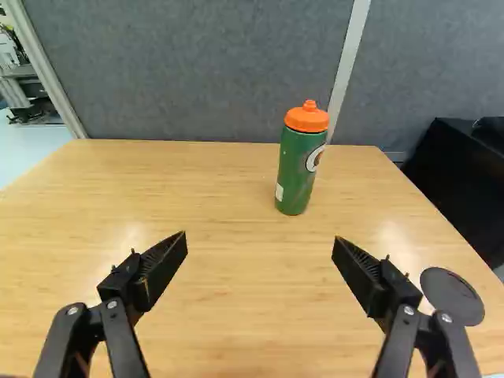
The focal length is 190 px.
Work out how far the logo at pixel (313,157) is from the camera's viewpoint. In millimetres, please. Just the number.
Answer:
317
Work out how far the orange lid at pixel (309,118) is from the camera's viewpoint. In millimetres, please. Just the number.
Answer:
285
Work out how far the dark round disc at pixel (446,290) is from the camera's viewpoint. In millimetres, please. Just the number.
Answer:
295
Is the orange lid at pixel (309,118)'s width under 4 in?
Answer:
Yes.
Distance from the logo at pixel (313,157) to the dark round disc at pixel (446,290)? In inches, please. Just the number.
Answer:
12.0
